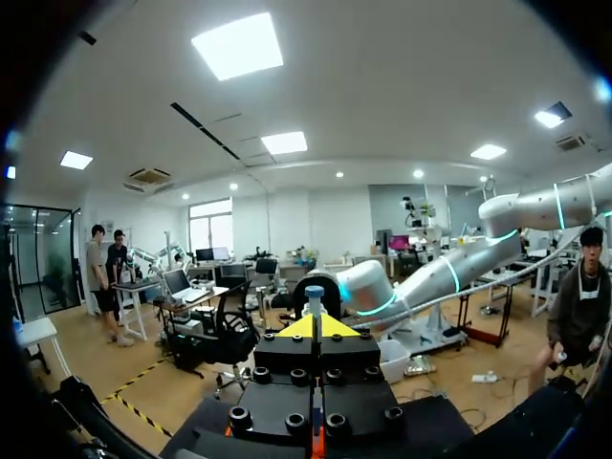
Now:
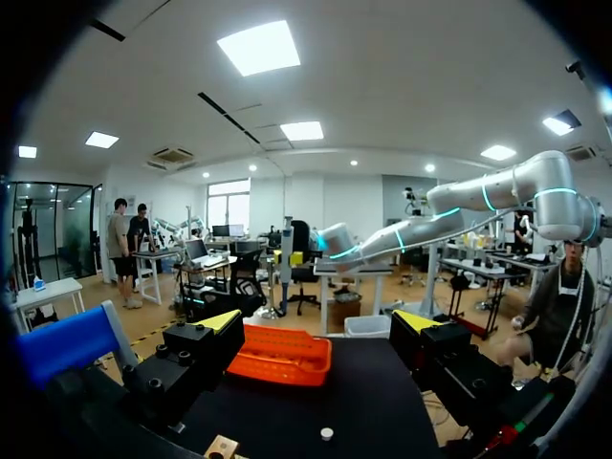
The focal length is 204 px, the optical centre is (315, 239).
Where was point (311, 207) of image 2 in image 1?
[296, 225]
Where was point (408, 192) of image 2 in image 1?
[407, 202]
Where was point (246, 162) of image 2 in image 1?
[226, 180]
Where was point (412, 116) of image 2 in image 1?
[402, 120]
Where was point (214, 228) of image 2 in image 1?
[198, 251]
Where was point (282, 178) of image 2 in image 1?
[265, 195]
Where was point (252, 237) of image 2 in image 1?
[238, 260]
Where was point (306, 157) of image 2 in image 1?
[289, 171]
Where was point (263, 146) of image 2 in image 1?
[243, 162]
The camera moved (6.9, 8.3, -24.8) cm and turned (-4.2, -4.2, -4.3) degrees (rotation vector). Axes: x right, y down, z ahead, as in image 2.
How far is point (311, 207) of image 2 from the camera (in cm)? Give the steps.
Same point in image 1: (296, 225)
Lens distortion: small
Without the rotation = (296, 225) rotated by (4.2, 4.2, 4.3) degrees = (313, 209)
Parallax in x = 313 − 311 = 2 px, too small to triangulate
Estimated depth ≈ 516.0 cm
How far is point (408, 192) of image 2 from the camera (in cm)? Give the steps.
Same point in image 1: (407, 202)
Lens distortion: too large to triangulate
Estimated depth ≈ 202.6 cm
